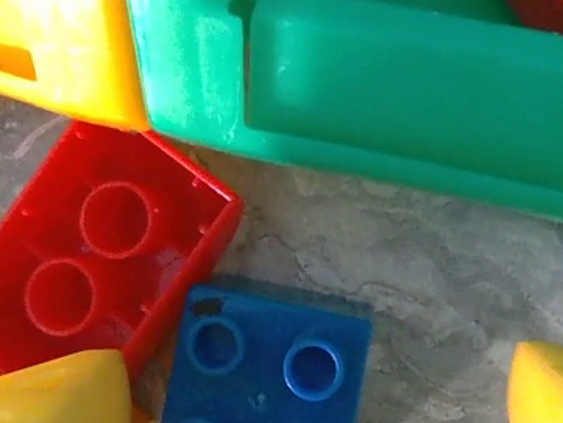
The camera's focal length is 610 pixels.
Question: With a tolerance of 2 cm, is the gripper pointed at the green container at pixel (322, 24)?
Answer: No.

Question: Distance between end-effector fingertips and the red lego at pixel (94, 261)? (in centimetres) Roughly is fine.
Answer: About 4 cm.

